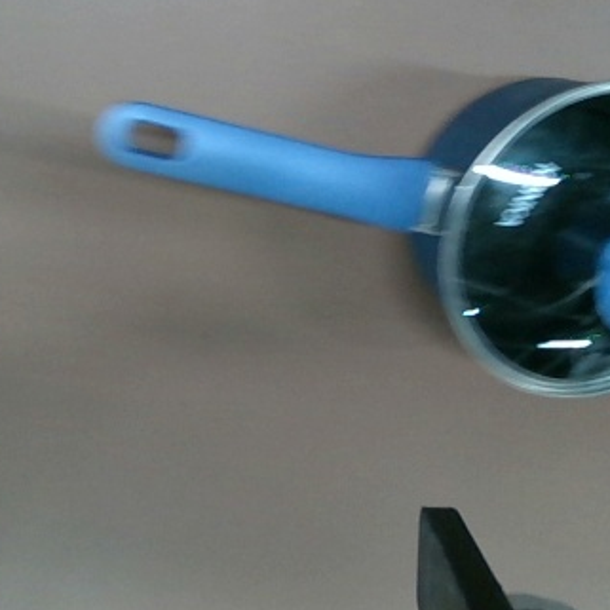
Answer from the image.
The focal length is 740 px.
Need depth of the lid from the camera. Answer in inches.
Looks like 14.0 inches.
lateral delta fingertips to the lid
Answer in inches.
7.1 inches to the right.
Measure how far the lid sits above or below the gripper's centerline in the wrist view. Answer in inches.
Go 2.1 inches up.
